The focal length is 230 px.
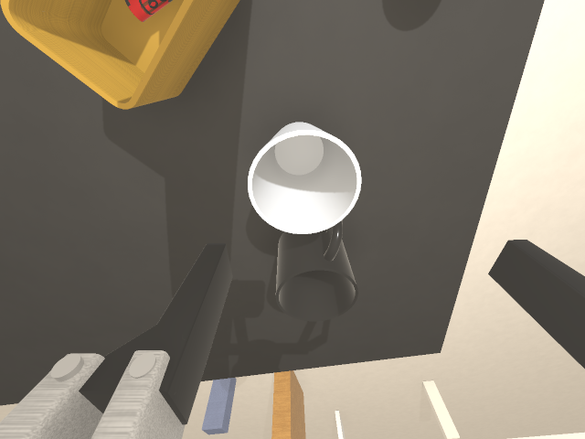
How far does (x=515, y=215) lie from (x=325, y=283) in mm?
1235

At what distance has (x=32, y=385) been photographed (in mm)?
501

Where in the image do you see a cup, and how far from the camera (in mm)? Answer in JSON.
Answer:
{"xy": [303, 180], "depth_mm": 228}

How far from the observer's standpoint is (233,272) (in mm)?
319

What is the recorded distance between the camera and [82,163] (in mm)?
230

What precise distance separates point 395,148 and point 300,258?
0.14 m

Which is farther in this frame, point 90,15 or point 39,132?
point 39,132

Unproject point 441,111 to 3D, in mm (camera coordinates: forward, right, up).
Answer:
(210, 136, 99)

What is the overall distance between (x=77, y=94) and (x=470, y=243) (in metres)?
0.45

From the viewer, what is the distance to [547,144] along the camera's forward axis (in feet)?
2.82

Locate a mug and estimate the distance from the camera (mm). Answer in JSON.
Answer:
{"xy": [314, 286], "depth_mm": 289}

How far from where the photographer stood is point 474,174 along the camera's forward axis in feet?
0.80

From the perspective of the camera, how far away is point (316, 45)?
0.18 metres

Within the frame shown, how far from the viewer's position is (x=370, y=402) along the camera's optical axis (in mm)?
2236

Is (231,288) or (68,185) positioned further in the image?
(231,288)

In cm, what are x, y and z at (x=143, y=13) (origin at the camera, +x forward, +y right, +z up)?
(15.8, -10.3, 14.2)

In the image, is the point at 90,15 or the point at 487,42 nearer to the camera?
the point at 90,15

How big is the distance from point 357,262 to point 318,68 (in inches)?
9.13

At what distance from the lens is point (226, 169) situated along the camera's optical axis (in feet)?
0.78
